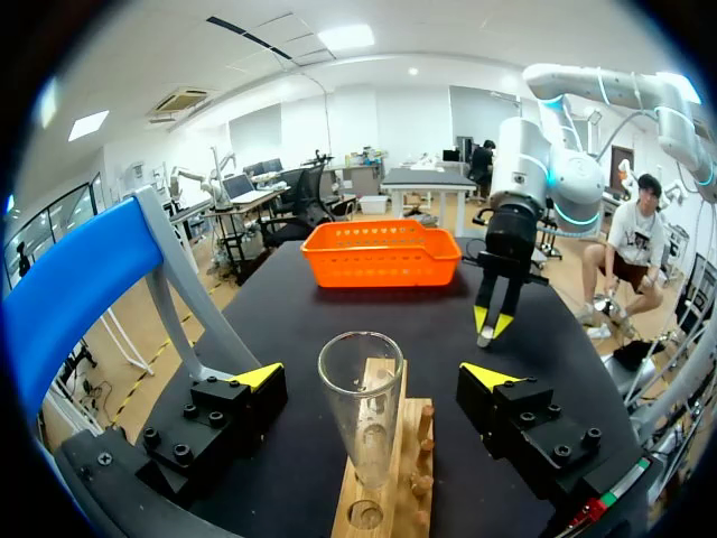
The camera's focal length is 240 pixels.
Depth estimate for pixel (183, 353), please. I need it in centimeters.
Looks like 23.6 cm.

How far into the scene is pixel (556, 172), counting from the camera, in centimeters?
Around 26.4 cm.

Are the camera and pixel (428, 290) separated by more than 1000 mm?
no

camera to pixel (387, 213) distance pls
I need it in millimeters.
3582 mm or so.

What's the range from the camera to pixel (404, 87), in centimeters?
Pixel (404, 87) sits about 367.4 cm away.

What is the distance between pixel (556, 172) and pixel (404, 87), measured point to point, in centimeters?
Estimated: 511.3 cm.

